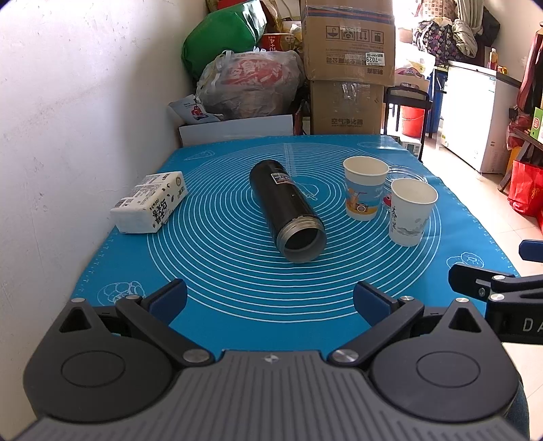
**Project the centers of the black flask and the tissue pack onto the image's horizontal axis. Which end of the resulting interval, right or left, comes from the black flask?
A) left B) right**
B)

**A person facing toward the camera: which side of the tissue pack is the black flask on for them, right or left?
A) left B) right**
A)

